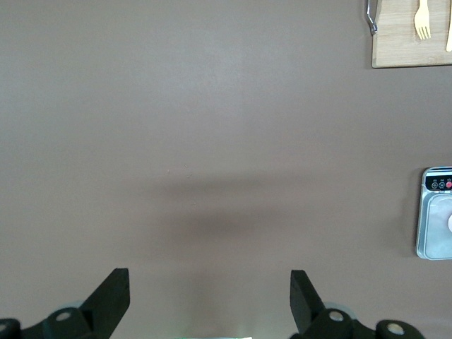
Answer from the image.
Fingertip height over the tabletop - 406 millimeters
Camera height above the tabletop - 555 millimeters
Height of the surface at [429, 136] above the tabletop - 0 millimeters
